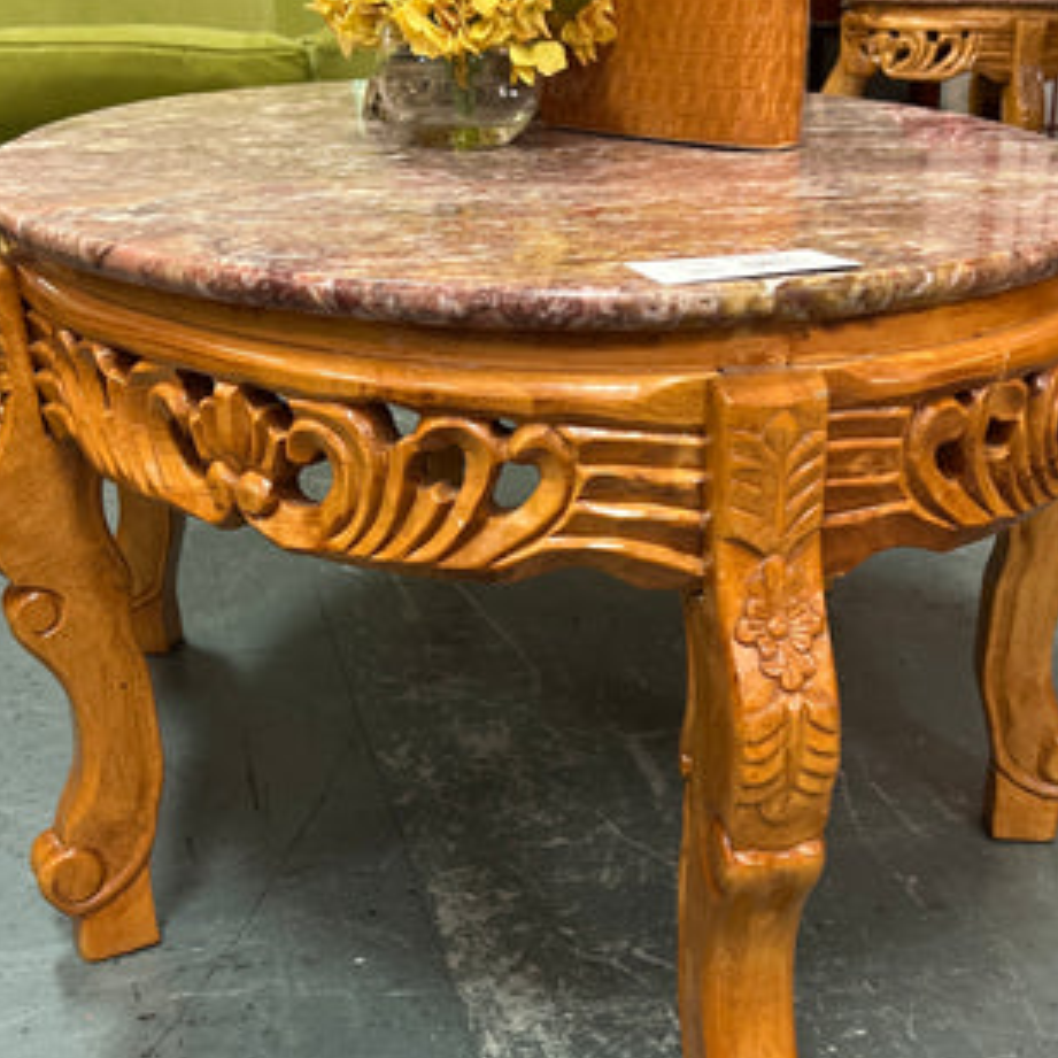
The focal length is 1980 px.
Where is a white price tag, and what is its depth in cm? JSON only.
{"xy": [746, 267], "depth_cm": 109.0}
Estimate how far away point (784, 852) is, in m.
1.131
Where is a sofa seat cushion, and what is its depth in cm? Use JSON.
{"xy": [77, 74], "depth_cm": 290.7}
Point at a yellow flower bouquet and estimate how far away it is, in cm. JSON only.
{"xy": [466, 1], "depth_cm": 138.6}
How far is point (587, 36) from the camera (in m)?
1.485
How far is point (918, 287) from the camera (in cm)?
109.2
